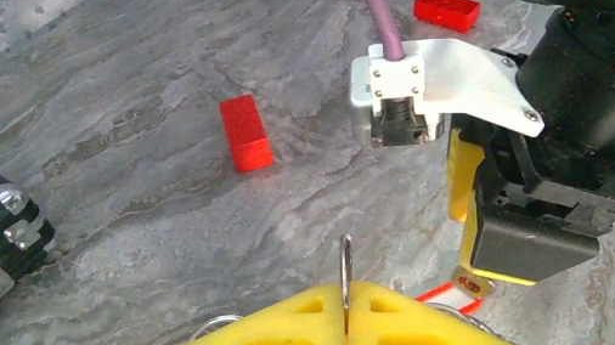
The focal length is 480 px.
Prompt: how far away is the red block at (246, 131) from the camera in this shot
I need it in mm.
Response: Around 376 millimetres.

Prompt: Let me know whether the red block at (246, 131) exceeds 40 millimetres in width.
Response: No.

